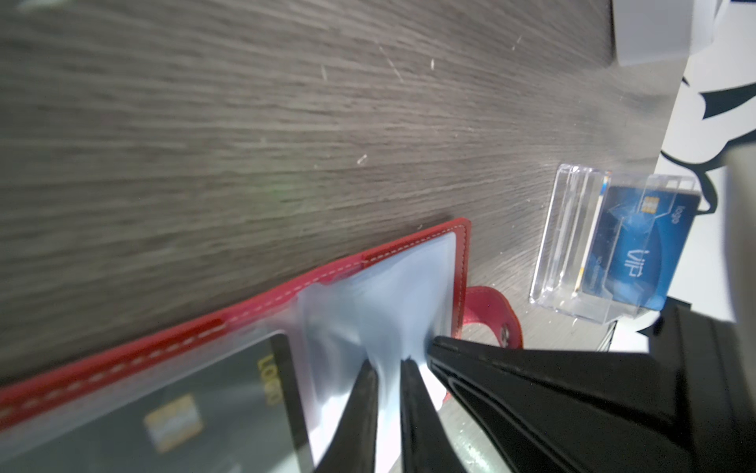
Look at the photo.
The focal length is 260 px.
**For the next grasp on the blue credit card @ (644, 222), shift left or shift right?**
right

**With 0.2 m more along my pointing direction, would I still be short of the blue credit card @ (644, 222)?**
no

**wrist cam: the blue credit card @ (644, 222) above or below the jaws' center line, how far
I need it in meters.**
0.007 m up

